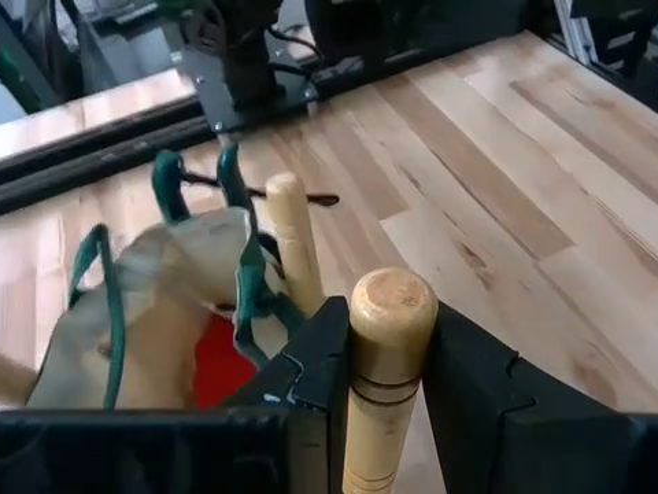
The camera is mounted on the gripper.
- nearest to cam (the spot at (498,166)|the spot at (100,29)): the spot at (498,166)
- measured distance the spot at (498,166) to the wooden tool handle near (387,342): 15 inches
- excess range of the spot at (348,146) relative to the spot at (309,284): 10 inches
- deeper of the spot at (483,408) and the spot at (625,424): the spot at (483,408)
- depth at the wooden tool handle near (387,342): 3 inches
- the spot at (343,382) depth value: 3 inches
